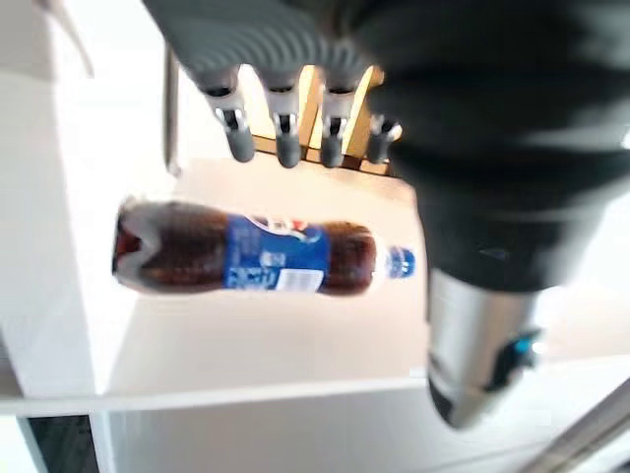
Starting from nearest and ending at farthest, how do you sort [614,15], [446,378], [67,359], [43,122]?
[614,15] < [446,378] < [43,122] < [67,359]

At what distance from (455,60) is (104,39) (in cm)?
18.8

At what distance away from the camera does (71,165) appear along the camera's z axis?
0.133m

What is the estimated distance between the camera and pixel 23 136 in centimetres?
11.6

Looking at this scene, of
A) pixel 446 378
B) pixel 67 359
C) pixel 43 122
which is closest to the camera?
pixel 446 378

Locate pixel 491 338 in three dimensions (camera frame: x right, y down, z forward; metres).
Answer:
(0.042, 0.021, 0.077)

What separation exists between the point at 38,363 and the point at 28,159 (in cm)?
11.3

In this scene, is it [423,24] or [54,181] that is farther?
[54,181]

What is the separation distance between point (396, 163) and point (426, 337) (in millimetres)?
254

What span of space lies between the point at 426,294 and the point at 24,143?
15.6cm

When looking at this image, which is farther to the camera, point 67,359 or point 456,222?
point 67,359

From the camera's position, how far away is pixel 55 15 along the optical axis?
0.357ft

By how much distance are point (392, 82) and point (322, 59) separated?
31 mm

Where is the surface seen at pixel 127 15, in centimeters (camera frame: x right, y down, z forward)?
(-12.0, -14.8, 19.0)

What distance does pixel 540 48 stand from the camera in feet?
0.146

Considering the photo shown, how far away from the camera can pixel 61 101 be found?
0.120m

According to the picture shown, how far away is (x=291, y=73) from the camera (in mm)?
120

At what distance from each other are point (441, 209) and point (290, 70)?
0.266ft

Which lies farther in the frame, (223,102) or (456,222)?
(223,102)

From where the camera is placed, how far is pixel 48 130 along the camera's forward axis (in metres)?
0.119

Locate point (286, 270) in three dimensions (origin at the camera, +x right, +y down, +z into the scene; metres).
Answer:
(-0.025, 0.012, 0.217)

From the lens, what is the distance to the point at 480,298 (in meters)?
0.073

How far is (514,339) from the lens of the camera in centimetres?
7.6
